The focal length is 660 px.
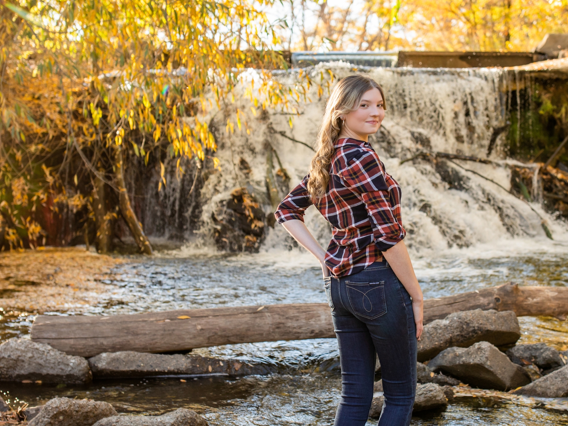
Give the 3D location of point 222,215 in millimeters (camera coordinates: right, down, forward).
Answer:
(-1113, 44, 12307)

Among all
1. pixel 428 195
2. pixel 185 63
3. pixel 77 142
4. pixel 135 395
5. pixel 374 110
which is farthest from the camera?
pixel 428 195

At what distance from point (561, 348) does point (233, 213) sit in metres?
7.41

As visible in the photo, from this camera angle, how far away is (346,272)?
2.50 metres

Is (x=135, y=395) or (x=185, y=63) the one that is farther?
(x=185, y=63)

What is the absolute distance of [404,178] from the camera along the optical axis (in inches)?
497

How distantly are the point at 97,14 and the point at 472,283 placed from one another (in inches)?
219

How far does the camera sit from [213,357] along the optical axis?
5606 mm

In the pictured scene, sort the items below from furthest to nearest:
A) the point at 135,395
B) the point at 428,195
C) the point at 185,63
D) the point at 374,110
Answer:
the point at 428,195 → the point at 185,63 → the point at 135,395 → the point at 374,110

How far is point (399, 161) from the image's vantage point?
13.0m

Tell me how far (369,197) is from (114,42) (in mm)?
4239

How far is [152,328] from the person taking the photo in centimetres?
554

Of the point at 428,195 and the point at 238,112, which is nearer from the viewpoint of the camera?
the point at 238,112

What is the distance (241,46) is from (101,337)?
280 centimetres

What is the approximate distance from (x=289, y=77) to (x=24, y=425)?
34.4 feet

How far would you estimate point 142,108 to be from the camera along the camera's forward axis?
619 centimetres

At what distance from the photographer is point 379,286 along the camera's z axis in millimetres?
2454

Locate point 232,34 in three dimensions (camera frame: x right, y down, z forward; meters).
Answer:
(-0.44, -1.56, 5.91)

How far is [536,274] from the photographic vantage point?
8.97 metres

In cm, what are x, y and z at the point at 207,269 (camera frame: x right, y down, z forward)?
(-116, 86, 1026)

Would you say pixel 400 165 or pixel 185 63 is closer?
pixel 185 63

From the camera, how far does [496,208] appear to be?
12.5 meters

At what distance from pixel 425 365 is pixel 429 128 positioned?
951 centimetres
